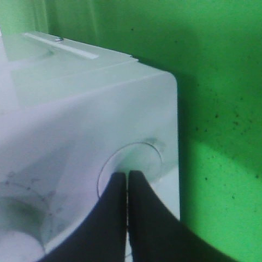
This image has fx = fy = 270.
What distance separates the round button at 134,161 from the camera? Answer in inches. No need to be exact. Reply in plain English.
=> The estimated depth of the round button at 134,161 from the camera is 5 inches.
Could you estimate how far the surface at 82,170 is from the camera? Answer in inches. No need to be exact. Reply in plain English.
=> The camera is separated from the surface at 82,170 by 4 inches.
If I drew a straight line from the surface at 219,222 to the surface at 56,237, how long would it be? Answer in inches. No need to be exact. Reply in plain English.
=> A string stretched from the surface at 219,222 to the surface at 56,237 would measure 3 inches.
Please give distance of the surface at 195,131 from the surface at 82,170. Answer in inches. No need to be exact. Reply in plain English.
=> The surface at 82,170 lies at a distance from the surface at 195,131 of about 3 inches.
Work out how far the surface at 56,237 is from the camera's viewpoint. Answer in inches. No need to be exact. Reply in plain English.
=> Relative to the camera, the surface at 56,237 sits at a depth of 4 inches.
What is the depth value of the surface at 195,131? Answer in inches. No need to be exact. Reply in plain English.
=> In camera coordinates, the surface at 195,131 has a depth of 6 inches.
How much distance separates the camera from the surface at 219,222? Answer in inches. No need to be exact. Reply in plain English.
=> The scene depth at the surface at 219,222 is 6 inches.
